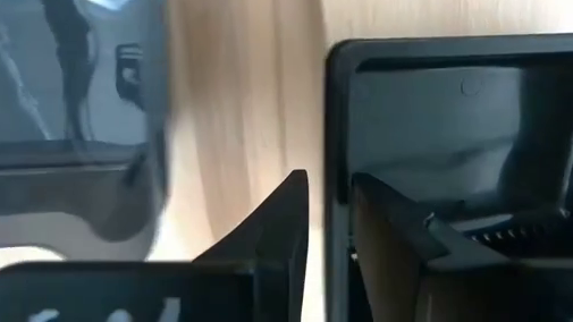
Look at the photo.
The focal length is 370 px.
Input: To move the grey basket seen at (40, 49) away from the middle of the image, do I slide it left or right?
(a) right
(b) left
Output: (b) left
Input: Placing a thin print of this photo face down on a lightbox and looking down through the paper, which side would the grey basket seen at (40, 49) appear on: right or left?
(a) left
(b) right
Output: (b) right
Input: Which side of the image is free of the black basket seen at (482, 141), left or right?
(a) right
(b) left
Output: (b) left
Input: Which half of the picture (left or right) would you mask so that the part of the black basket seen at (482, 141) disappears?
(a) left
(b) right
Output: (b) right
